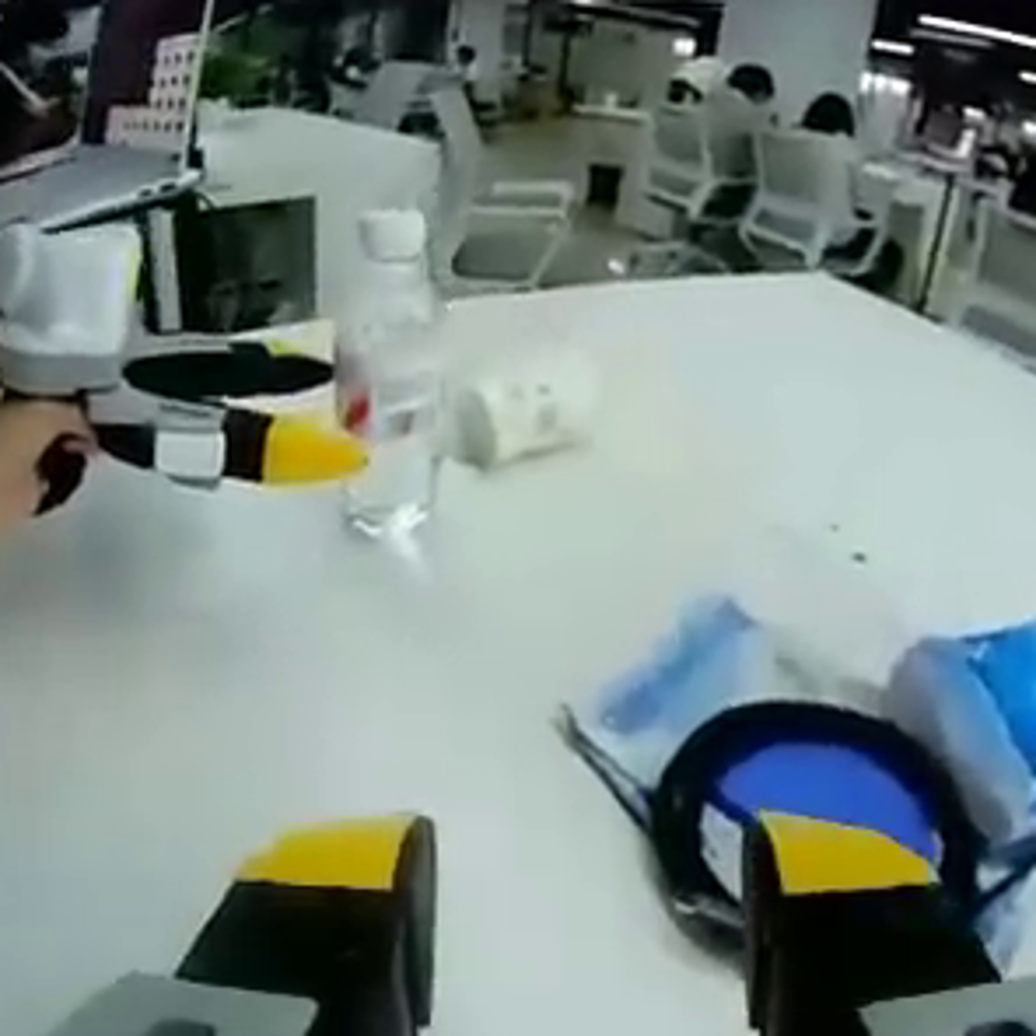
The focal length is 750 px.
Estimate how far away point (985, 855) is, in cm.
24.2
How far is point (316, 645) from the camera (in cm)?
34.0
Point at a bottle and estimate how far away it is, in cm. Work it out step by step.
Position in the image: (393, 330)
Edge pixels: (337, 372), (442, 372)
Apparent span = 442 - 337 = 105 px
True span ~ 5.4 cm
Distance = focal length * true span / apparent span = 750 * 5.4 / 105 = 38.6 cm
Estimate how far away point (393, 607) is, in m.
0.370
